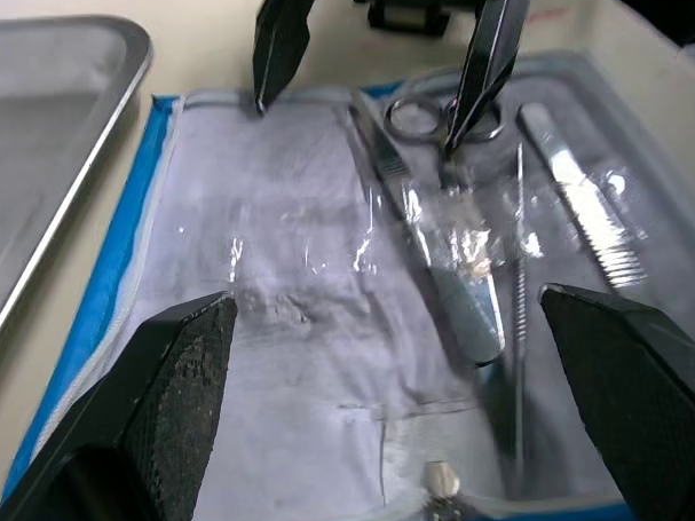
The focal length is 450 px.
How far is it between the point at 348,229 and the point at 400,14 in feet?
0.41

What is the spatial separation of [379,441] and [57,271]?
0.383 ft

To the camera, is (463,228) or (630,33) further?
(630,33)

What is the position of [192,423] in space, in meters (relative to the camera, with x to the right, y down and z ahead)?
(-0.025, 0.027, 0.073)

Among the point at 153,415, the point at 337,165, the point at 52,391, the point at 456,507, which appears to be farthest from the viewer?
the point at 337,165

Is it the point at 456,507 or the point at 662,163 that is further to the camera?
the point at 662,163

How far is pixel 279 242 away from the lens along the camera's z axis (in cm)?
13.7

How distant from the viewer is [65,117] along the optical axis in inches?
7.85

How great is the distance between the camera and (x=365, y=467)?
0.10 meters

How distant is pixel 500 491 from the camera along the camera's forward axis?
9.4 cm

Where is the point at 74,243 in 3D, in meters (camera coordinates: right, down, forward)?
(-0.093, -0.006, 0.152)

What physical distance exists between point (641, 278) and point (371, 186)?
8.3 cm

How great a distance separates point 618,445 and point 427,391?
0.04 meters

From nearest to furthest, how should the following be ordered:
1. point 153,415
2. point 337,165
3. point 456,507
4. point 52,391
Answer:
point 153,415 → point 456,507 → point 52,391 → point 337,165

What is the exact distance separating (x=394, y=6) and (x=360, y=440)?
168mm

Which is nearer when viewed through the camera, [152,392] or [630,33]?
[152,392]

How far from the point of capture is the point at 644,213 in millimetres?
129

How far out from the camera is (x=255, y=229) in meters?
0.14

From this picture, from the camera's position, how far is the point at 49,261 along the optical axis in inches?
5.89

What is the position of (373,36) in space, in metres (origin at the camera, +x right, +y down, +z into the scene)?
(0.013, -0.107, 0.212)

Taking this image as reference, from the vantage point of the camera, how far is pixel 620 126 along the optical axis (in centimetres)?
15.1

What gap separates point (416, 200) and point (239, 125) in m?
0.08

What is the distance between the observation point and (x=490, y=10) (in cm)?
14.9
